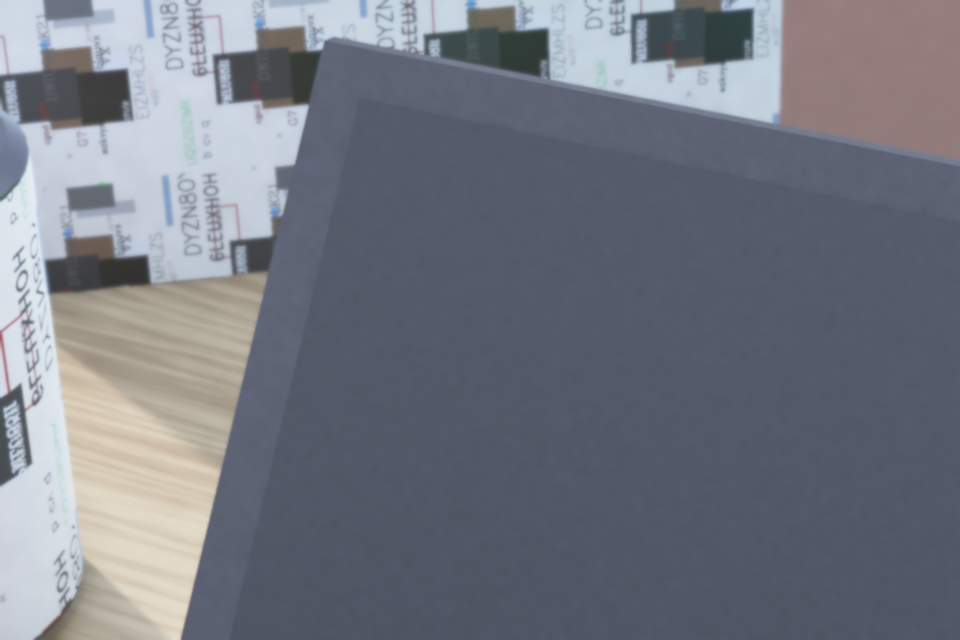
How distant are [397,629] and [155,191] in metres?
0.297

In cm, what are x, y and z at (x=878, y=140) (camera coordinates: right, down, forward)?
(15.8, -7.1, 112.0)

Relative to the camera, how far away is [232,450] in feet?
1.492

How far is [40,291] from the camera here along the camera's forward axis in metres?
0.572

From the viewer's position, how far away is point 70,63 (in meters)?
0.695

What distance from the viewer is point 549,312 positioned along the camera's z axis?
434 millimetres

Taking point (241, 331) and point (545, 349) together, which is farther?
point (241, 331)

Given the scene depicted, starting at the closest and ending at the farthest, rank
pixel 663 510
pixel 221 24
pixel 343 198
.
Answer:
pixel 663 510 < pixel 343 198 < pixel 221 24

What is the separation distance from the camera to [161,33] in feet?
2.280

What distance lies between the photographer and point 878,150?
41.6 centimetres

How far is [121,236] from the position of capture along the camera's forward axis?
0.721m

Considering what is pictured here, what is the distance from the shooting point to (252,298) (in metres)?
0.723

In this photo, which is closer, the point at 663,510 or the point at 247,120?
the point at 663,510

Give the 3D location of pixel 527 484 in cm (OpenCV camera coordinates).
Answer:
(0.7, 2.5, 43.3)

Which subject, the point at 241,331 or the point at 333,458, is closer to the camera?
the point at 333,458

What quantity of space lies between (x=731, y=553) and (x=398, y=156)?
0.084 metres

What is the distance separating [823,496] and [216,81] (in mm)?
324

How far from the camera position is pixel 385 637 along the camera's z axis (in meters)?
0.440

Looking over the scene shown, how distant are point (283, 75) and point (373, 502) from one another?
0.279 metres

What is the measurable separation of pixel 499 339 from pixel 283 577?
0.052 m

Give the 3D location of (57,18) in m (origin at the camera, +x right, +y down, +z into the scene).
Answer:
(-0.103, -0.074, 0.689)

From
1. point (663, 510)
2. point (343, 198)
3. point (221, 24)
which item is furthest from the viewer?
point (221, 24)
